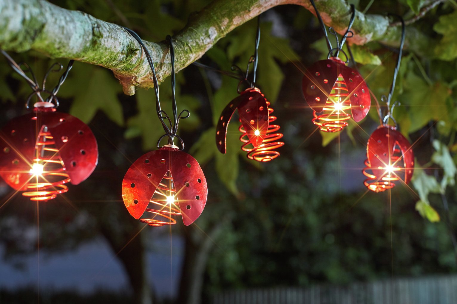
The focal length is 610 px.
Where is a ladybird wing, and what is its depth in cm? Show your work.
Location: (189, 185)
Endpoints: (183, 152), (193, 222)
Size in pixels = √((193 - 183)² + (222 - 152)²) = 71 px
Actual size ≈ 4.7 cm
Depth = focal length · actual size / size in pixels = 610 · 4.7 / 71 = 40.4 cm
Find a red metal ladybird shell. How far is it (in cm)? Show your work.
Location: (153, 177)
Endpoints: (123, 179), (207, 186)
Size in pixels = √((207 - 123)² + (186 - 179)²) = 84 px
Actual size ≈ 5.6 cm
Depth = focal length · actual size / size in pixels = 610 · 5.6 / 84 = 40.7 cm
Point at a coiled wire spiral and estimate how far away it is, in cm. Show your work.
Location: (49, 170)
Endpoints: (46, 200), (47, 127)
Size in pixels = √((47 - 46)² + (200 - 127)²) = 73 px
Actual size ≈ 5.2 cm
Depth = focal length · actual size / size in pixels = 610 · 5.2 / 73 = 43.5 cm
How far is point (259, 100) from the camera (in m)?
0.463
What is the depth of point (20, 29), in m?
0.335
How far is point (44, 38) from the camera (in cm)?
34.6
